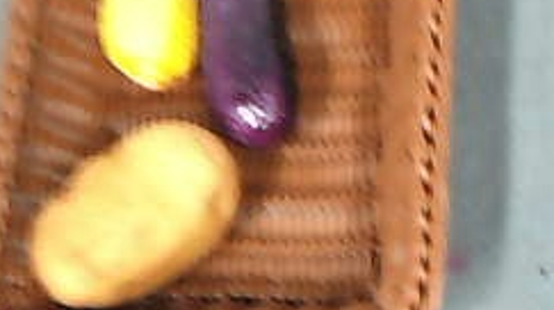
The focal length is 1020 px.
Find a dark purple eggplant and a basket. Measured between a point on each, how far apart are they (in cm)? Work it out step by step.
Dark purple eggplant: pixel (245, 67), depth ≈ 43.0 cm
Basket: pixel (322, 283), depth ≈ 44.7 cm
Gap across the image ≈ 9.7 cm
Depth gap = 44.7 - 43.0 = 1.7 cm
Distance = sqrt(gap across the image^2 + depth gap^2) = sqrt(9.7^2 + 1.7^2) = 9.8 cm
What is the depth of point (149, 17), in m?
0.444
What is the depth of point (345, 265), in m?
0.448
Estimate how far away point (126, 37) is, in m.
0.441
